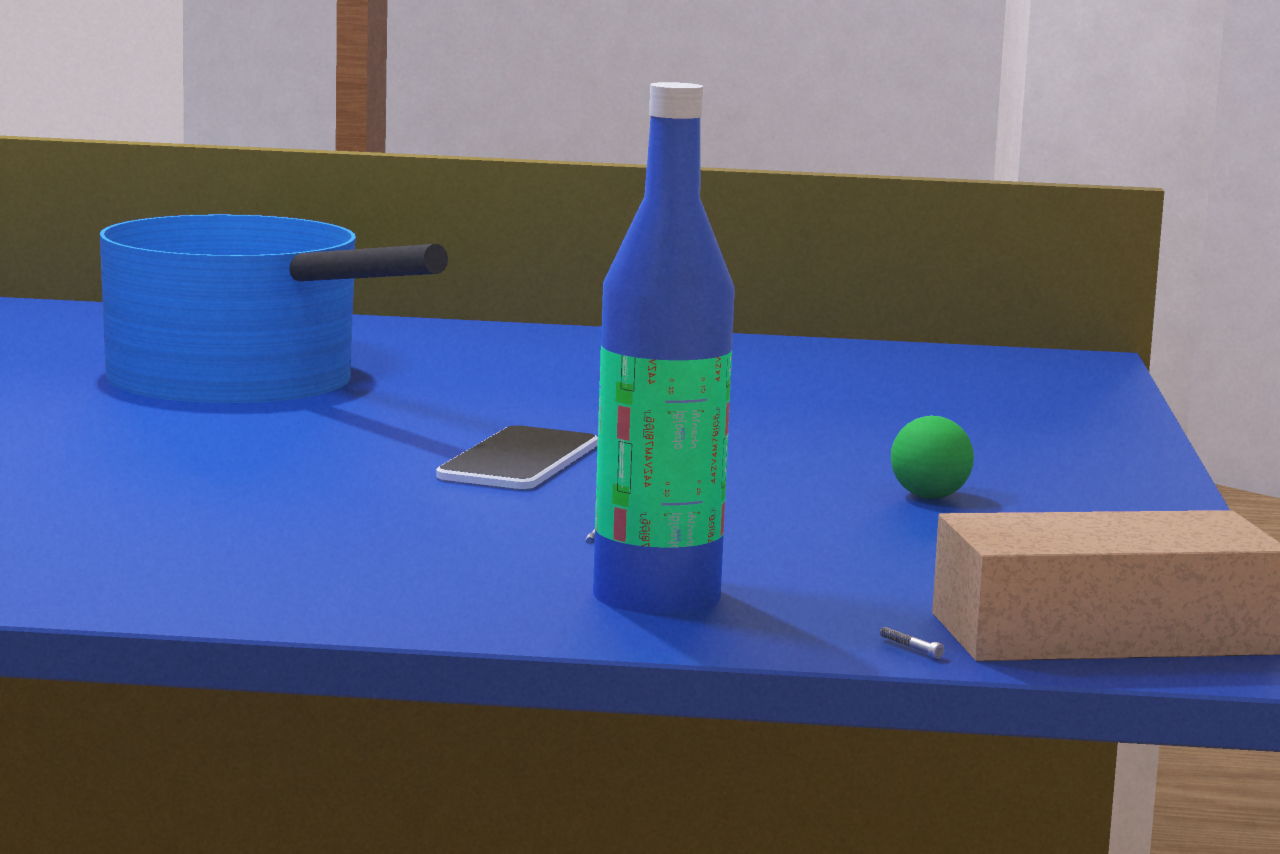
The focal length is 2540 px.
Prompt: Tell me which of the phone located at (517, 457) and the point at (138, 226) sits nearer to the lens.
Response: The phone located at (517, 457).

Prompt: In this picture, how far from the camera is the bottle located at (665, 384), in feet?
Response: Approx. 4.7 ft.

Prompt: How far is it from the pot located at (237, 304) over to the bottle located at (665, 384), in feet?
Response: Approx. 1.9 ft.

Prompt: i need the depth for the ball located at (932, 457)
Measure in feet.
Response: Approx. 5.6 ft.

Prompt: Tell me the depth offset from the pot located at (237, 304) to the point at (1023, 745). Measure in feet.
Response: Approx. 1.4 ft.

Prompt: Does the point at (976, 508) sit beyond the 8 ft mark from the camera?
Response: No.

